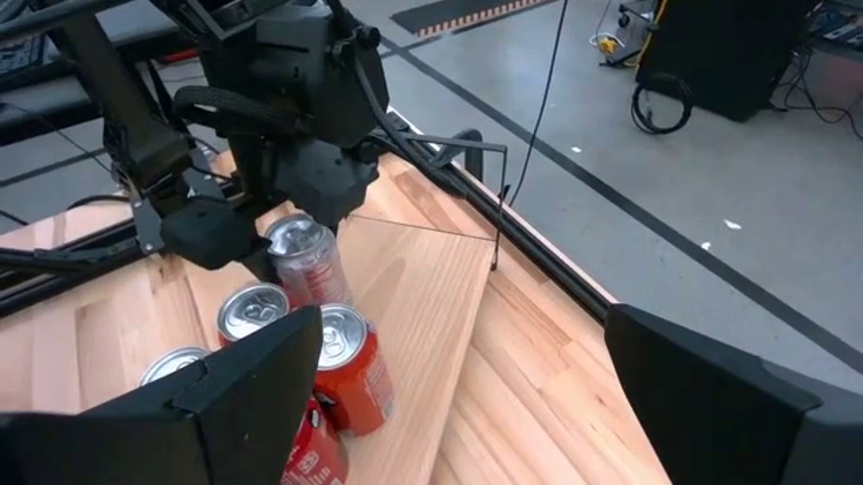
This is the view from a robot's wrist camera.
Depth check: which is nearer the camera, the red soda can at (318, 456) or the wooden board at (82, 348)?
the red soda can
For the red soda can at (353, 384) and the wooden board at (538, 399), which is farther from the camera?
the wooden board
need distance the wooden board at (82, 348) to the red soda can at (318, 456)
40.1 cm
